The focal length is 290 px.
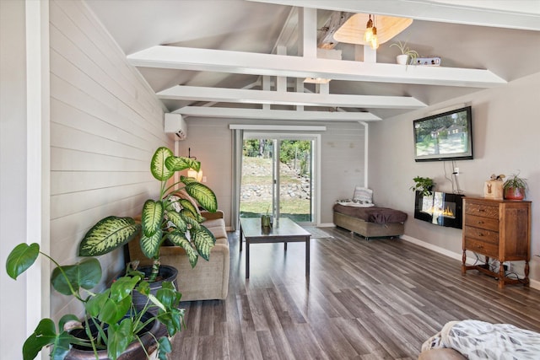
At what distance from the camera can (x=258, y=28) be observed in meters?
3.68

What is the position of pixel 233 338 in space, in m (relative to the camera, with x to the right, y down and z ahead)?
(-0.29, 1.26, 2.30)

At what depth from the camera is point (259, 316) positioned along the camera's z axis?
265cm

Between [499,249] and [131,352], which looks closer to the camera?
[131,352]

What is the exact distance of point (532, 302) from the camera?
2.97 meters

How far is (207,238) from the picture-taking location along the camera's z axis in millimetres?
2234

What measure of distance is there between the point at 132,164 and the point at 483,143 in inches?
181

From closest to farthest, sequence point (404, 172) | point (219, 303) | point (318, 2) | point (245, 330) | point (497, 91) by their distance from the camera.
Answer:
1. point (318, 2)
2. point (245, 330)
3. point (219, 303)
4. point (497, 91)
5. point (404, 172)

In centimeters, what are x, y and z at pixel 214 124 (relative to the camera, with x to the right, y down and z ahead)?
(-125, -126, 653)

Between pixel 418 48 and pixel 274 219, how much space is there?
10.7 ft

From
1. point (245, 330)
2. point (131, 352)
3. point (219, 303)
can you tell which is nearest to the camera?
point (131, 352)

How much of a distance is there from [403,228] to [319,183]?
2.08 m

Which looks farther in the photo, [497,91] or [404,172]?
[404,172]

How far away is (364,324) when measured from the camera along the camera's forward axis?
2.52 m

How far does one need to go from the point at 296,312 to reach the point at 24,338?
2.01 m

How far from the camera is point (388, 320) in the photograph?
2.57 metres

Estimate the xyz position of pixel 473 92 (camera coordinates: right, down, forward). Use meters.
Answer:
(2.97, -1.28, 4.22)

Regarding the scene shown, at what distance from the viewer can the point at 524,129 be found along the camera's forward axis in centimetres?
351

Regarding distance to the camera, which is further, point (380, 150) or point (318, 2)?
point (380, 150)

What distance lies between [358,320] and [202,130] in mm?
5122

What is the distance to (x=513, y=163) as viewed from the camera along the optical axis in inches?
143

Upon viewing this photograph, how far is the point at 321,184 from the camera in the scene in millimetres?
6988

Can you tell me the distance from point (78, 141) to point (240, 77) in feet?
14.0
